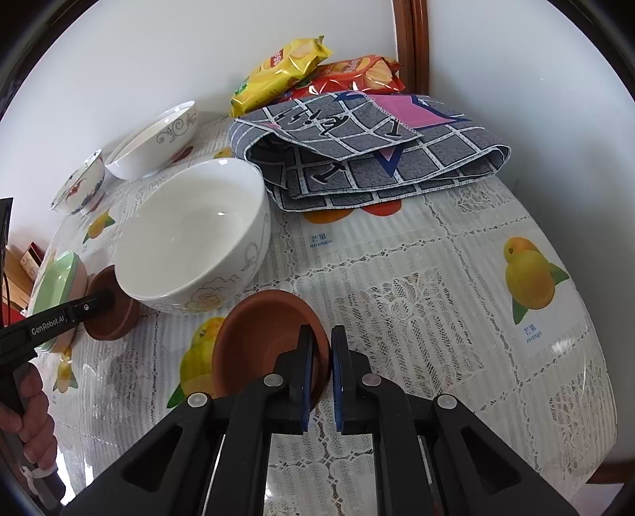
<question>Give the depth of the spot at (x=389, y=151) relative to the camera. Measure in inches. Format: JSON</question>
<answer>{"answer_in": 7.8}</answer>
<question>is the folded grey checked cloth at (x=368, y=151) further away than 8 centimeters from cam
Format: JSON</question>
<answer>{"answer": true}</answer>
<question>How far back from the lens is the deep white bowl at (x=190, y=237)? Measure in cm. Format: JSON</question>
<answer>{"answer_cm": 18.0}</answer>
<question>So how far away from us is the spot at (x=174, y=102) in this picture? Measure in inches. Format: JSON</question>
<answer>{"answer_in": 13.7}</answer>
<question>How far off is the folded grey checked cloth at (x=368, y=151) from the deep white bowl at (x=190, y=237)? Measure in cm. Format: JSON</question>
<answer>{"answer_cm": 16.3}</answer>
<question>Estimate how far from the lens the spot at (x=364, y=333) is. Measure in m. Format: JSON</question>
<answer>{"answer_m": 0.142}</answer>
